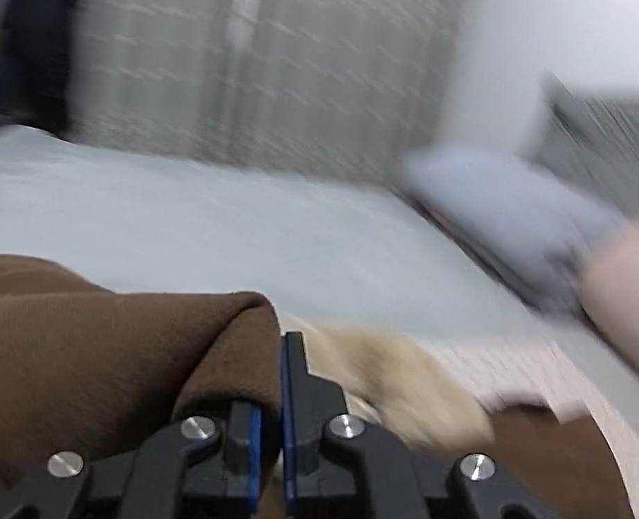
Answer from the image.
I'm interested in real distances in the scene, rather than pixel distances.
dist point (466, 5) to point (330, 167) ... 1.32 m
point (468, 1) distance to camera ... 2.10 m
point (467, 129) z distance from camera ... 2.21 m
